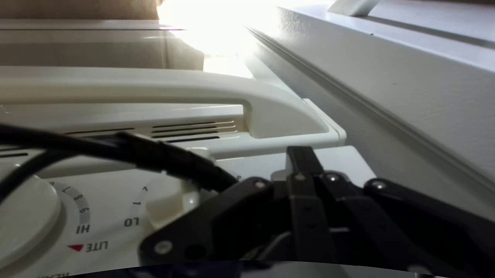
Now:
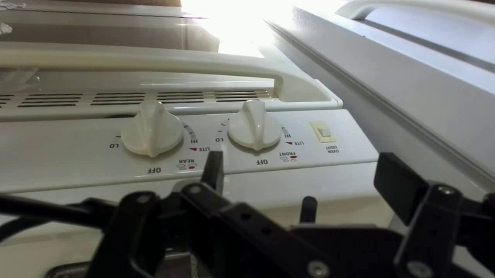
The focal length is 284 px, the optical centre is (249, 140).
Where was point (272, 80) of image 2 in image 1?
[239, 105]
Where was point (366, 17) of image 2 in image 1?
[370, 13]
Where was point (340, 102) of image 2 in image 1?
[342, 134]
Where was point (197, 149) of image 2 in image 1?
[83, 247]
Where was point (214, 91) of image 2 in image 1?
[153, 125]
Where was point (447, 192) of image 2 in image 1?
on the gripper
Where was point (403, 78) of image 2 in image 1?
[446, 97]
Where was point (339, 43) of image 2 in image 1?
[336, 47]
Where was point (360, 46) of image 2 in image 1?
[367, 50]
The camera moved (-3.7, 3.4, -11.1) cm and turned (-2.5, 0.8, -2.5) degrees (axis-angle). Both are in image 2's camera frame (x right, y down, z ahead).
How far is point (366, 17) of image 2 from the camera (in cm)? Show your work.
Match in image 1: (370, 13)
Lens distortion: small
With the camera's turn undone = (370, 13) rotated by (2.5, -0.8, 2.5) degrees = (374, 4)
Disparity in y = 4 - 17 = -13 px
Pixels from centre = 4 - 140 = -136 px
Depth = (focal length * move down - pixels from centre * move ahead) / disparity = (284 * 3.4 - (-136) * (-11.1)) / (-13) = (965.6 - 1509.6) / (-13) = -544 / (-13) = 41.8 cm
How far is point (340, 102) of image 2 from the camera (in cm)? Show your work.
Match in image 1: (342, 134)
Lens distortion: small
With the camera's turn undone = (342, 134) rotated by (2.5, -0.8, 2.5) degrees = (338, 126)
Disparity in y = 126 - 102 = 24 px
Pixels from centre = 126 - 140 = -14 px
Depth = (focal length * move down - pixels from centre * move ahead) / disparity = (284 * 3.4 - (-14) * (-11.1)) / 24 = (965.6 - 155.4) / 24 = 810.2 / 24 = 33.8 cm
